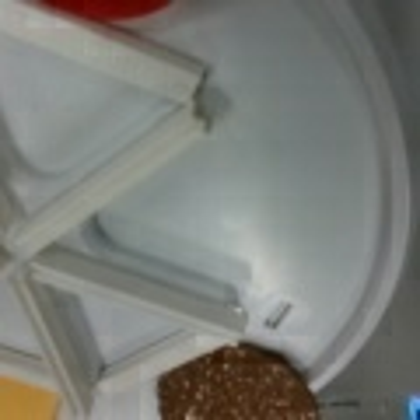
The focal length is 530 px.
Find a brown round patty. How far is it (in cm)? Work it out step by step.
Location: (243, 383)
Edge pixels: (159, 383), (302, 383)
Apparent size = 302 - 159 = 143 px
Actual size ~ 6.4 cm
Distance = focal length * actual size / apparent size = 530 * 6.4 / 143 = 23.7 cm
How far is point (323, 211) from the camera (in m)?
0.180
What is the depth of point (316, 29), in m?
0.143
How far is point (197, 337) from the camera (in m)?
0.216
